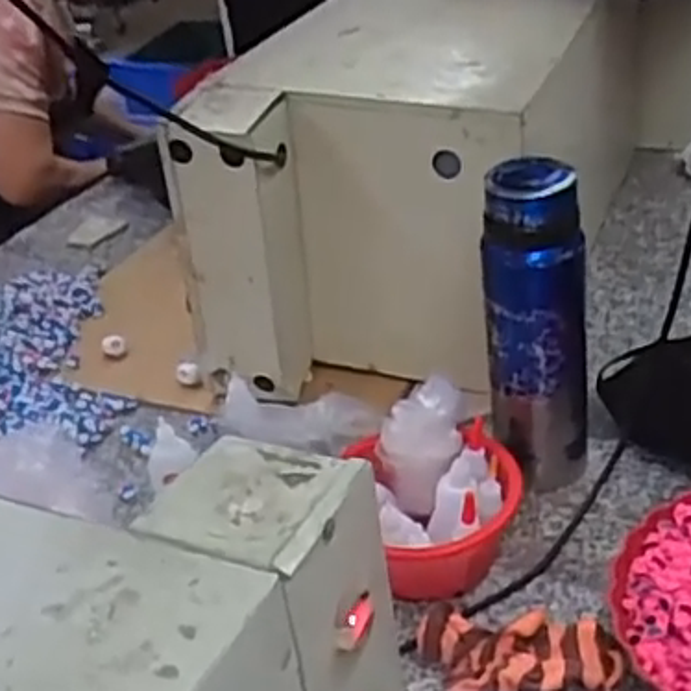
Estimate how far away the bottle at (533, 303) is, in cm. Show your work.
Opposite edges: (530, 156), (537, 491)
Real size ≈ 26.7 cm
Size in pixels = √((537 − 530)² + (491 − 156)²) = 335 px
Focal length ≈ 1080 px
Distance from the camera = focal length × real size / size in pixels = 1080 × 26.7 / 335 = 86.1 cm
